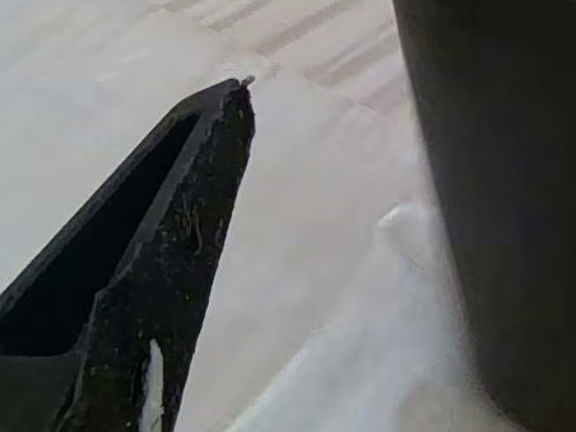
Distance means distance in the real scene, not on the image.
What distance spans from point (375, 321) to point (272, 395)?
3.1 cm

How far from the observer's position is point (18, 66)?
30.8 centimetres

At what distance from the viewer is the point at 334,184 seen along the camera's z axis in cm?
24.8

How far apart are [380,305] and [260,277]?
34 mm

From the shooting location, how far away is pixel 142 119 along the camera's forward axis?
0.280m

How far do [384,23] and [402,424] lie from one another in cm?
15.6

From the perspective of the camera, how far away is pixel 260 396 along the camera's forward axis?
0.677 feet

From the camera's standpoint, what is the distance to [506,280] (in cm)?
13.7

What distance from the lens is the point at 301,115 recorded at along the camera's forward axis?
270 millimetres

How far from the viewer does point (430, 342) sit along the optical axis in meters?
0.208

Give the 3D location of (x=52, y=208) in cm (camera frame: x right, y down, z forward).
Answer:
(-6.5, -0.3, 25.9)

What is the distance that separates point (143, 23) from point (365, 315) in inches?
6.12

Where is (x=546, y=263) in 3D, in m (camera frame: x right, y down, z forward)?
(0.040, 0.008, 0.125)

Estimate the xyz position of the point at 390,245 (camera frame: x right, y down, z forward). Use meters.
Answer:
(0.028, 0.008, 0.230)

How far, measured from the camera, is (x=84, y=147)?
0.275 meters

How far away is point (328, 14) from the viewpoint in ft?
1.000
